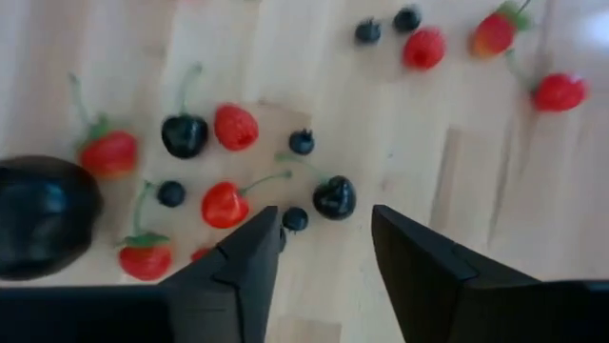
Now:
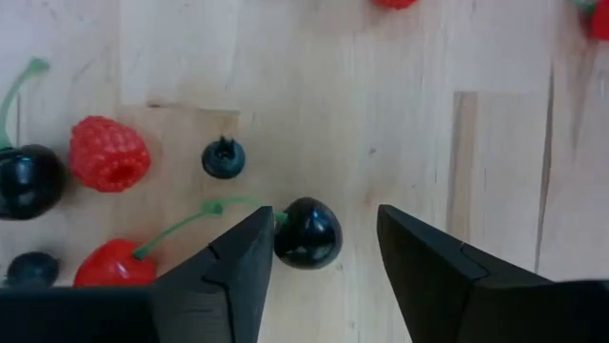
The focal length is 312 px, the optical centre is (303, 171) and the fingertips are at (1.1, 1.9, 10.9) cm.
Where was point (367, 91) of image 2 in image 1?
[392, 117]
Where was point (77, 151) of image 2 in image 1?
[221, 122]
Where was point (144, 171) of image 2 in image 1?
[252, 142]
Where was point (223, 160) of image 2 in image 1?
[302, 143]
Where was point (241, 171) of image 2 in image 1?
[311, 151]
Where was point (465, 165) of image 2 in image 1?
[448, 175]
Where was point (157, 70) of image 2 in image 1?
[268, 82]
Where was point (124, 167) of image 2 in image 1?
[245, 137]
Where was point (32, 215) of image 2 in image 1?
[188, 156]
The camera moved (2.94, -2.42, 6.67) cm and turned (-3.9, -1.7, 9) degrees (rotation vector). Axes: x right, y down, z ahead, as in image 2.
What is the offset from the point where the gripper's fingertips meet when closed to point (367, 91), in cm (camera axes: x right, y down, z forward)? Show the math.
Same point in image 1: (392, 117)
Lens distortion: small
Corrected for the turn = (392, 117) rotated by (3.9, 1.7, -9) degrees = (392, 80)
Parallax in x = 392 - 367 = 25 px
Pixels from centre = 392 - 303 = 89 px
Depth = (focal length * move right - pixels from centre * move ahead) / parallax = (312 * 2.94 - 89 * 6.67) / 25 = (917.28 - 593.63) / 25 = 323.65 / 25 = 12.9 cm
Right of the camera = (x - centre x) * depth / focal length = (367 - 303) * 12.9 / 312 = 2.6 cm
Down from the camera = (y - centre y) * depth / focal length = (91 - 171) * 12.9 / 312 = -3.3 cm
From the fingertips = (right, down, depth) - fingertips = (2.6, -3.3, 12.9) - (1.1, 1.9, 10.9) = (1.5, -5.2, 2.0) cm
Between the fingers? no
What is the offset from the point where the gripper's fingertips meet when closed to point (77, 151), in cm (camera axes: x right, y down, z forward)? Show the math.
Same point in image 1: (221, 122)
Lens distortion: small
Corrected for the turn = (221, 122) rotated by (3.9, 1.7, -9) degrees = (222, 113)
Parallax in x = 222 - 77 = 145 px
Pixels from centre = 222 - 303 = -81 px
Depth = (focal length * move right - pixels from centre * move ahead) / parallax = (312 * 2.94 - (-81) * 6.67) / 145 = (917.28 - (-540.27)) / 145 = 1457.55 / 145 = 10.1 cm
Right of the camera = (x - centre x) * depth / focal length = (77 - 303) * 10.1 / 312 = -7.3 cm
Down from the camera = (y - centre y) * depth / focal length = (151 - 171) * 10.1 / 312 = -0.6 cm
From the fingertips = (right, down, depth) - fingertips = (-7.3, -0.6, 10.1) - (1.1, 1.9, 10.9) = (-8.4, -2.5, -0.8) cm
Between the fingers? no
